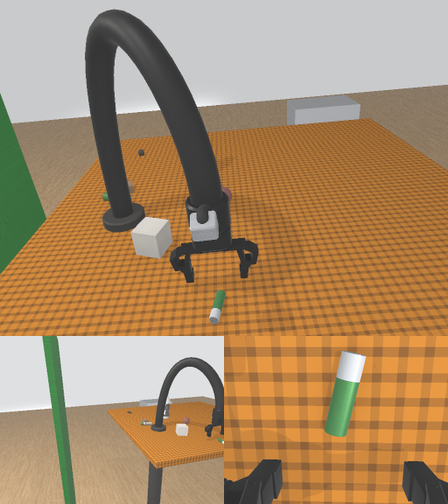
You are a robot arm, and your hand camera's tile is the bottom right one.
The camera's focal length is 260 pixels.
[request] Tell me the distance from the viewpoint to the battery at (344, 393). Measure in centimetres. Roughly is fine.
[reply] 15 cm
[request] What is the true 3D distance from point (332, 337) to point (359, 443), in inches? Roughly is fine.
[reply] 3 in
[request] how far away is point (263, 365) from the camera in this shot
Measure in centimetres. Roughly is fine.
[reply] 16 cm
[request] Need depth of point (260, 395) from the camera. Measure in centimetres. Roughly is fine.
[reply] 16 cm
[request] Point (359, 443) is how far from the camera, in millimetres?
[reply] 172 mm
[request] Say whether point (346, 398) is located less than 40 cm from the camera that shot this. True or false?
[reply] True
